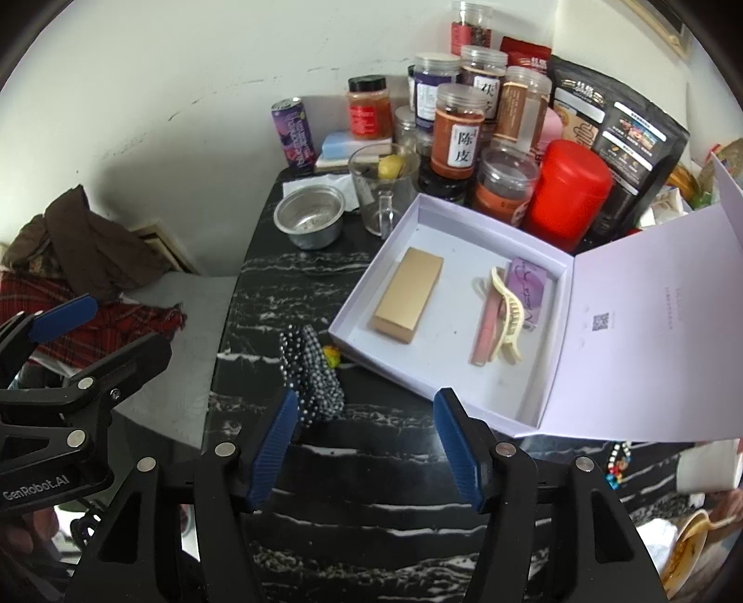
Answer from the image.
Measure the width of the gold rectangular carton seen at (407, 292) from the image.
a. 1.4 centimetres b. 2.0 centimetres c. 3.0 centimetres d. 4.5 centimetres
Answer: d
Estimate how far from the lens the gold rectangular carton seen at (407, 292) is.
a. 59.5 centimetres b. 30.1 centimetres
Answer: b
